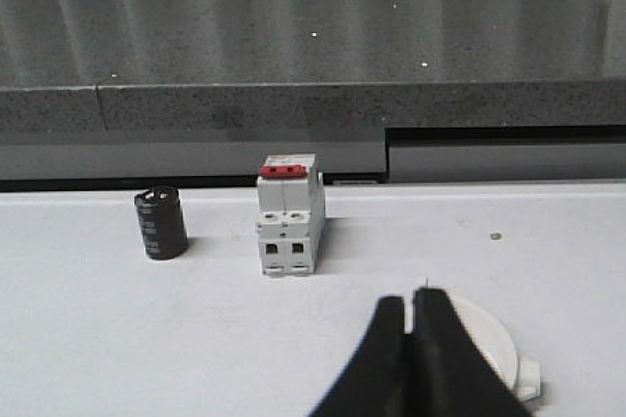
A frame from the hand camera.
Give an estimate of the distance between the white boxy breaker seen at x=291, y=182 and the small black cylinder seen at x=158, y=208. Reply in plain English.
Measured point to point, the white boxy breaker seen at x=291, y=182 and the small black cylinder seen at x=158, y=208 are 10.1 centimetres apart.
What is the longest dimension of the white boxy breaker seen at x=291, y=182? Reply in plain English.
In the real world, the longest dimension of the white boxy breaker seen at x=291, y=182 is about 8.2 centimetres.
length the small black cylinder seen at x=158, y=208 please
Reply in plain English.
Taking its longest dimension, the small black cylinder seen at x=158, y=208 measures about 5.2 centimetres.
